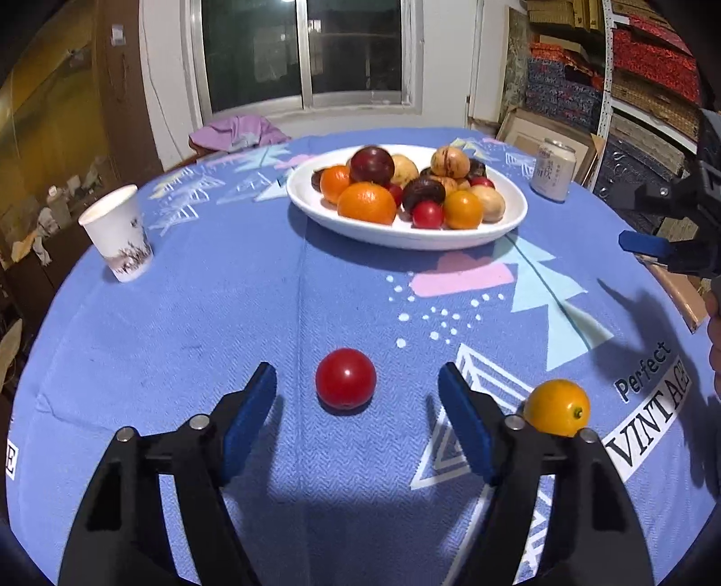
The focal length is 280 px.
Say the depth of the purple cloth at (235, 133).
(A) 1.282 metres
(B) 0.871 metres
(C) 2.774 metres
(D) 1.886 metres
B
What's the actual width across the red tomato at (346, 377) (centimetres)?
2.9 centimetres
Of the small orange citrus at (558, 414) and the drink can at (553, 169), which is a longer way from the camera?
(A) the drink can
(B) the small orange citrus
A
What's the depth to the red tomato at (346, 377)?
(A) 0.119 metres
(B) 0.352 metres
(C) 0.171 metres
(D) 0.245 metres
A
